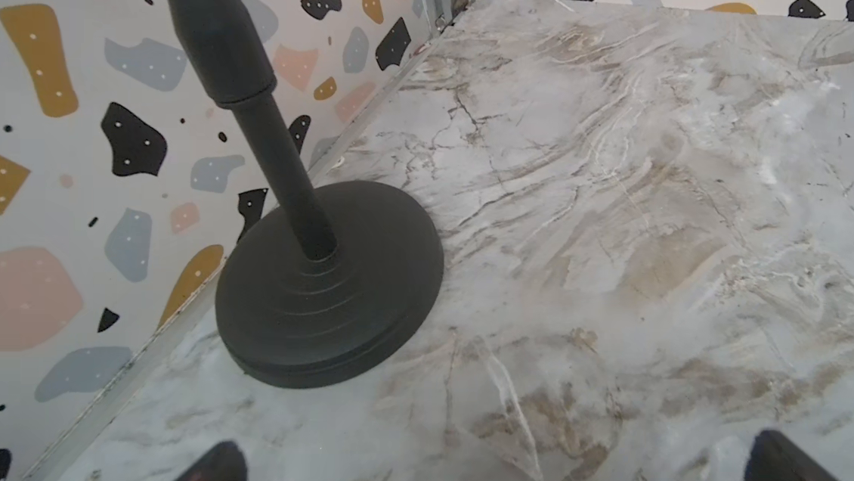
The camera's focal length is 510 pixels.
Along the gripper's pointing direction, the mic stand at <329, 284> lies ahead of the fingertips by 132 millimeters.
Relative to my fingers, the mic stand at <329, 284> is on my left.
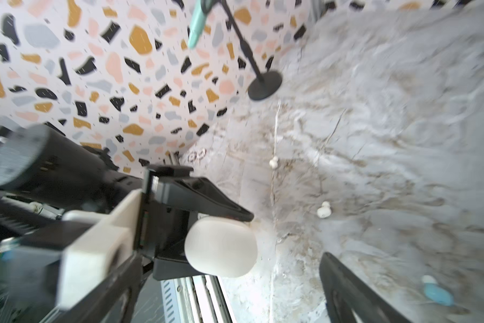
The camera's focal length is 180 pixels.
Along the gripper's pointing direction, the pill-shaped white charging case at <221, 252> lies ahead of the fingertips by 32 millimeters.
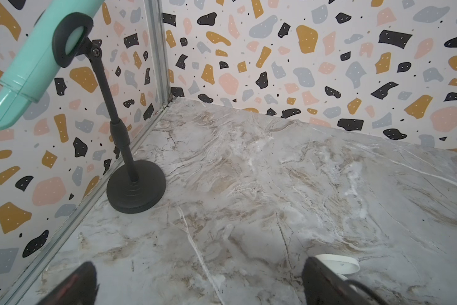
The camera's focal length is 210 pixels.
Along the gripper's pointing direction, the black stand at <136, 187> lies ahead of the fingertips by 262 millimeters.
